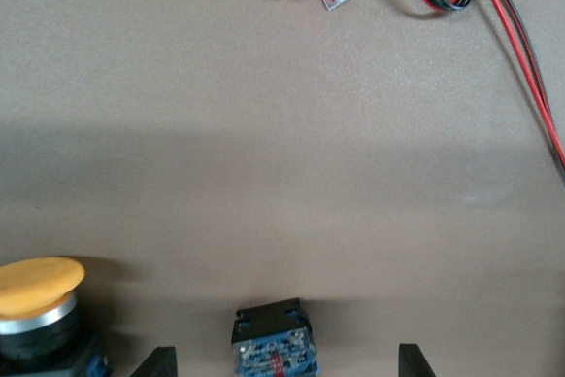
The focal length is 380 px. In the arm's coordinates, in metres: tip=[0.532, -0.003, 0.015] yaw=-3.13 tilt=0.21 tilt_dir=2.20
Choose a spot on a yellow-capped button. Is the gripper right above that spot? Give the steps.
Yellow-capped button: pixel (277, 371)
Where the gripper would land: (290, 353)
Error right in the image ≈ -0.006 m
Error up in the image ≈ -0.007 m
Image right, in the arm's axes = (cos(yaw), sin(yaw)) = (cos(-3.13), sin(-3.13)) = (-1.000, -0.012)
Image up, in the arm's axes = (-sin(yaw), cos(yaw)) = (0.012, -1.000)
Move = error right × image right + error up × image up = -0.006 × (-1.000, -0.012) + (-0.007) × (0.012, -1.000) = (0.006, 0.007) m
New position = tip + move = (0.532, -0.003) + (0.006, 0.007) = (0.538, 0.004) m
Distance to move = √(0.006² + 0.007²) = 0.009 m
Lined up (within 0.02 m)? 0.009 < 0.02, so yes
